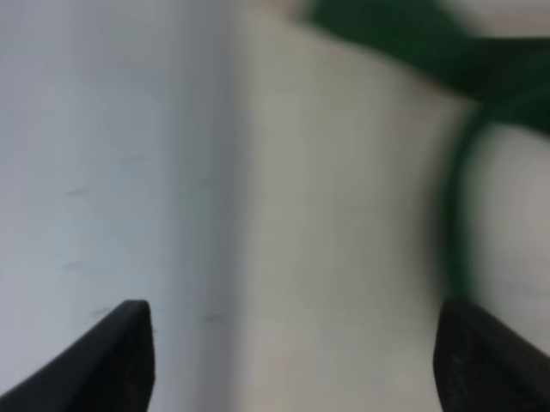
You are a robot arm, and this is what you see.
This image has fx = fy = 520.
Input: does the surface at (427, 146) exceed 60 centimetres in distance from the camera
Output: no
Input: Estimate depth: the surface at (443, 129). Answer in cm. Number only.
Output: 23.5
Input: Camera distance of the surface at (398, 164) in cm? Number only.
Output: 24.0
